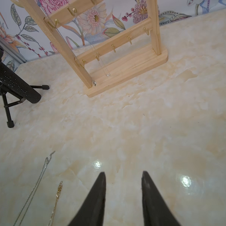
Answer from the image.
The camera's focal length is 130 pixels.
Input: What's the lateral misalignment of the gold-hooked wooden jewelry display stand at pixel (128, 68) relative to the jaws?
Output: Right by 1.2 cm
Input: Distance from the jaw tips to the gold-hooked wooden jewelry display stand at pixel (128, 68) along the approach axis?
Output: 29.2 cm
